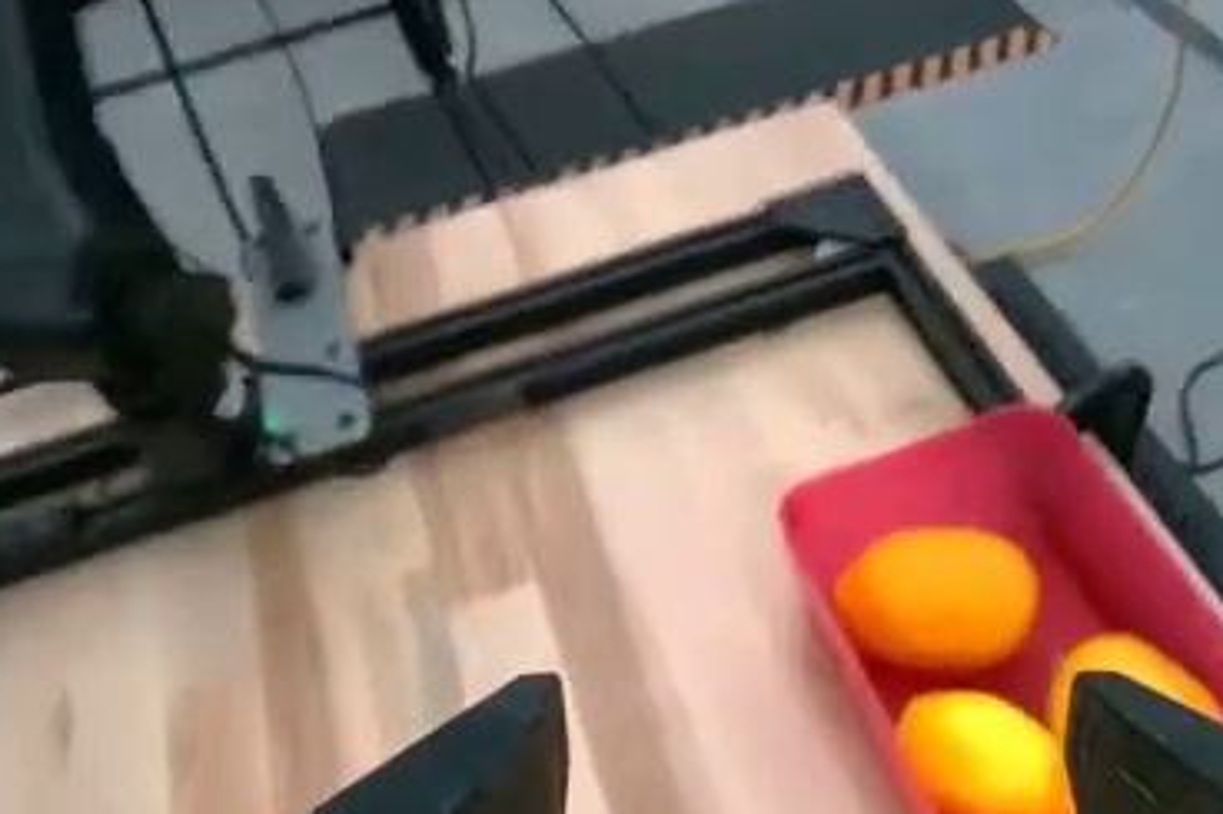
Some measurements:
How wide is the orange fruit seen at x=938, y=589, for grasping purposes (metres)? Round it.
0.06 m
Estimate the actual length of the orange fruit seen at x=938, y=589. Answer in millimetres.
77 mm
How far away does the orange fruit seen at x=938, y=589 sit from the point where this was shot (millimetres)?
416 mm
